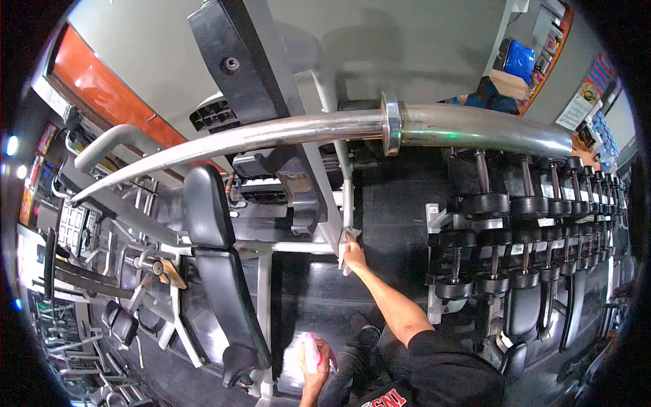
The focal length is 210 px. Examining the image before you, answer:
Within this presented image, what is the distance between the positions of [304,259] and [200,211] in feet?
2.568

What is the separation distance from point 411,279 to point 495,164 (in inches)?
35.41

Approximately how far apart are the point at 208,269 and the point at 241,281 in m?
0.183

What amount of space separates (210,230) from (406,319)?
2.656 feet

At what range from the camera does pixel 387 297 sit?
1.491 feet

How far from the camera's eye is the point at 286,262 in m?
1.373

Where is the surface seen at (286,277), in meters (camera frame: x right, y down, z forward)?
(-0.260, 0.463, 1.344)

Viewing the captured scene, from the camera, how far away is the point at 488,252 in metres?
0.700

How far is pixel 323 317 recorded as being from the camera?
1.231 meters

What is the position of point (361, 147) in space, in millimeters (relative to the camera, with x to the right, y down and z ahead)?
(225, -376, 1236)

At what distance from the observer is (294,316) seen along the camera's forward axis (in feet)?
4.168

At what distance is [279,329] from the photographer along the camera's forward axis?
1.247m

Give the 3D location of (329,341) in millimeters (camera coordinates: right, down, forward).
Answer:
(29, 905, 1215)

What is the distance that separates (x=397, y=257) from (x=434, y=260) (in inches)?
19.29

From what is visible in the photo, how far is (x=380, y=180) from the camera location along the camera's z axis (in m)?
1.439

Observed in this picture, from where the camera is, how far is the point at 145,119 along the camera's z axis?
0.804 meters

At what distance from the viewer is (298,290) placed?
1.326 metres

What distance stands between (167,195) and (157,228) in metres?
0.406
